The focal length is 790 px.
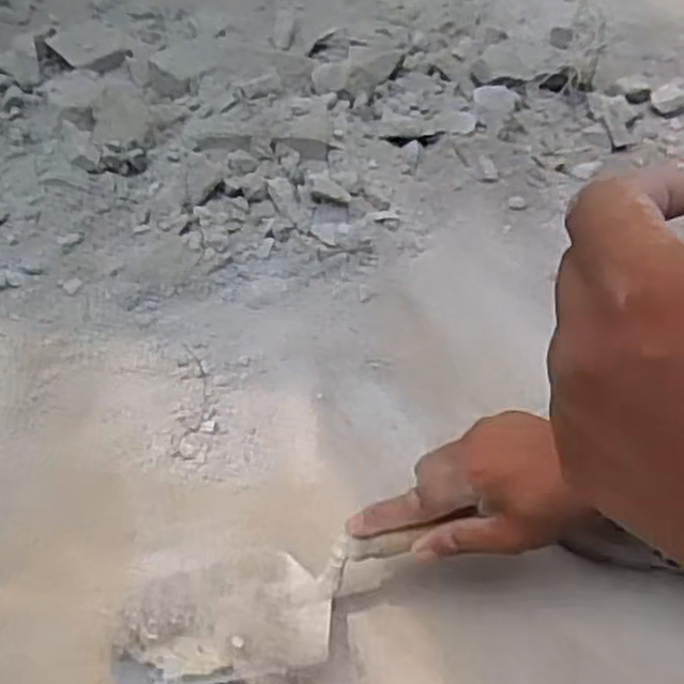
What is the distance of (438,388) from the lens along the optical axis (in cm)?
70.4

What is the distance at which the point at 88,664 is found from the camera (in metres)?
0.483

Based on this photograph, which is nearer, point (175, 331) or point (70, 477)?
point (70, 477)

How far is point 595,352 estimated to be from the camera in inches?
8.11

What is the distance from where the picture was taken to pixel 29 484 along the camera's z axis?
563mm

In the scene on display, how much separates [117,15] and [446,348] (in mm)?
749

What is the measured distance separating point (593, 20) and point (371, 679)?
3.167 ft

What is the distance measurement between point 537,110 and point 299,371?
0.576 meters

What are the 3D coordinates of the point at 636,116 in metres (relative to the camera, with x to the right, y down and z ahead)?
(0.379, -0.292, 1.079)

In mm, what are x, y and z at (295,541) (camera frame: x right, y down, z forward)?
(-33, 143, 564)

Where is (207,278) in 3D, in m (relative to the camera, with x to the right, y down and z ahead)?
(-0.128, -0.060, 0.742)

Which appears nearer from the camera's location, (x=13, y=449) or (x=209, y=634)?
(x=209, y=634)

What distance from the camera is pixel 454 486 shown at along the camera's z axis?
1.562ft

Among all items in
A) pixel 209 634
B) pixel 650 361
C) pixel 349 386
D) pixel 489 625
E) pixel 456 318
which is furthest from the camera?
pixel 456 318

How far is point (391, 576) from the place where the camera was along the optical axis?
55.7 centimetres

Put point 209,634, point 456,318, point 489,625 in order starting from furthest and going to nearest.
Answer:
point 456,318
point 489,625
point 209,634

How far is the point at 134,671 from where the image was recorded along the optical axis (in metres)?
0.463

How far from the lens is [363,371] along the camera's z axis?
2.309 feet

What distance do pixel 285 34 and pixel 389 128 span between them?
30.5cm

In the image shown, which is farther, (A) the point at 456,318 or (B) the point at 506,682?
(A) the point at 456,318

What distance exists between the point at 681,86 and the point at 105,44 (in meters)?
0.805

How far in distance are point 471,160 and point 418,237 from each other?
0.157 metres

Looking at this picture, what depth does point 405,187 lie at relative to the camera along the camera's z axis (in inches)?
34.53
